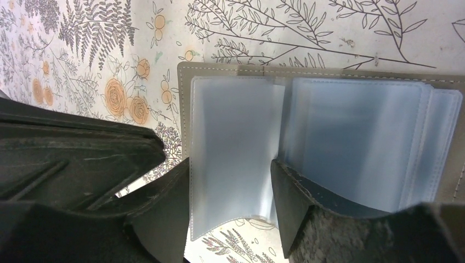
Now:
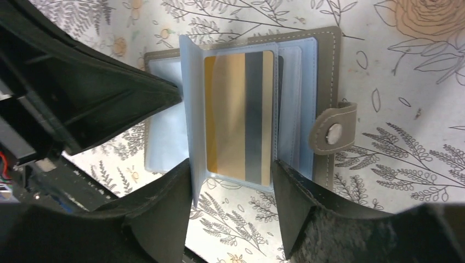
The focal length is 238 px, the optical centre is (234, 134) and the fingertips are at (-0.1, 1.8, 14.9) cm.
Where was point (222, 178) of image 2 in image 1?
[255, 217]
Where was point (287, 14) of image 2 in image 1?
[330, 35]
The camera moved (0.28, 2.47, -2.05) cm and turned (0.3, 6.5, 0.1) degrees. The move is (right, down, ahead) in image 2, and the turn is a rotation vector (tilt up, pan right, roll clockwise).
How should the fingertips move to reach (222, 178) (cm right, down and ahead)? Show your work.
In image 1: (255, 217)
Lens distortion: small
With the camera's turn undone = (255, 217) rotated by (-0.3, -6.5, -0.1) degrees = (228, 218)
Parallax in y = 218 - 178 = 40 px
Pixels from centre = 218 - 134 = 84 px
Depth = (focal length * move down - pixels from centre * move ahead) / parallax = (238 * 2.47 - 84 * (-2.05)) / 40 = (587.86 - (-172.2)) / 40 = 760.06 / 40 = 19.0 cm
Right of the camera = (x - centre x) * depth / focal length = (222 - 234) * 19.0 / 238 = -1.0 cm
Down from the camera = (y - centre y) * depth / focal length = (178 - 134) * 19.0 / 238 = 3.5 cm
From the fingertips = (right, down, depth) - fingertips = (-1.0, 3.5, 19.0) - (-0.1, 1.8, 14.9) = (-0.9, 1.7, 4.1) cm
Would closing now pinch that exact spot? no
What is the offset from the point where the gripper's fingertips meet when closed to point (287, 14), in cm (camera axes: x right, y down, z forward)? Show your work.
In image 1: (330, 35)
Lens distortion: small
With the camera's turn undone = (330, 35) rotated by (-0.3, -6.5, -0.1) degrees = (300, 40)
Parallax in y = 40 - 14 = 26 px
Pixels from centre = 40 - 134 = -94 px
Depth = (focal length * move down - pixels from centre * move ahead) / parallax = (238 * 2.47 - (-94) * (-2.05)) / 26 = (587.86 - 192.7) / 26 = 395.16 / 26 = 15.2 cm
Right of the camera = (x - centre x) * depth / focal length = (287 - 234) * 15.2 / 238 = 3.4 cm
Down from the camera = (y - centre y) * depth / focal length = (14 - 134) * 15.2 / 238 = -7.7 cm
From the fingertips = (right, down, depth) - fingertips = (3.4, -7.7, 15.2) - (-0.1, 1.8, 14.9) = (3.5, -9.5, 0.3) cm
Would closing now pinch that exact spot? no
